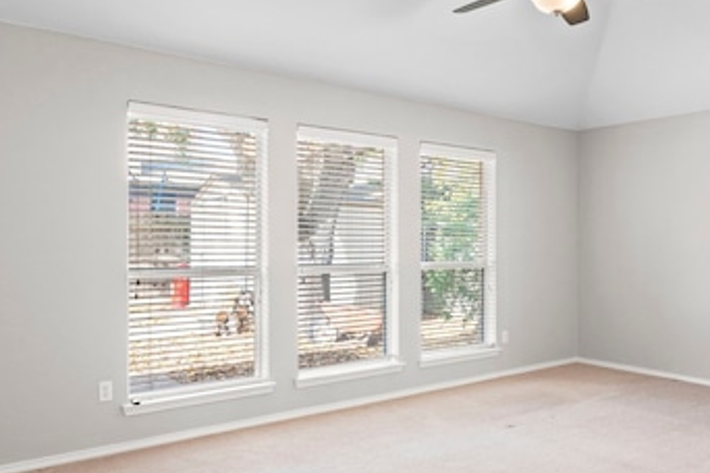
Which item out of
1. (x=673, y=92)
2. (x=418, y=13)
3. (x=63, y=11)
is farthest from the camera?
(x=673, y=92)

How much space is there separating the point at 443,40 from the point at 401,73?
43 cm

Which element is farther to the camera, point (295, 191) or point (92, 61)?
point (295, 191)

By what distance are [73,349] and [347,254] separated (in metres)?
2.10

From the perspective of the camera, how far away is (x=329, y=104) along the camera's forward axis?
5.06 m

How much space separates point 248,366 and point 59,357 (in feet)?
4.15

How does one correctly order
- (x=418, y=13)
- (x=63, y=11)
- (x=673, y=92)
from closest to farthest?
(x=63, y=11) → (x=418, y=13) → (x=673, y=92)

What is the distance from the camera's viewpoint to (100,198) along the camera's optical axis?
4.13 m

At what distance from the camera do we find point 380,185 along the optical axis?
5464 mm

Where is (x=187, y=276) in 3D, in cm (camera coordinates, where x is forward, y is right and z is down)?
(447, -111, 27)

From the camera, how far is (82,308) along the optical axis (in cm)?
406

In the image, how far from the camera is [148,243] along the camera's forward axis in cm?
433

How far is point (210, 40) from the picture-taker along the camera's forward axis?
4.34 metres

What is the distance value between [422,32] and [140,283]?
2.64 meters

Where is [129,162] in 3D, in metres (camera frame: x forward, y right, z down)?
(4.28, -1.42, -0.47)

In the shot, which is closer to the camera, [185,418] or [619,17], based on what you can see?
[185,418]

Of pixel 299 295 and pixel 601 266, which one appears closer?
pixel 299 295

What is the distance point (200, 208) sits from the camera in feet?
14.9

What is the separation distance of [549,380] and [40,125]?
455 cm

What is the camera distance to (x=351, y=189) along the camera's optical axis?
5.28m

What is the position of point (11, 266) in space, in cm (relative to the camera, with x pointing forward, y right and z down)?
(385, -193, 17)

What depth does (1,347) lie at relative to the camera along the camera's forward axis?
12.5ft

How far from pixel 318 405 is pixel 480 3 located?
3.10 m
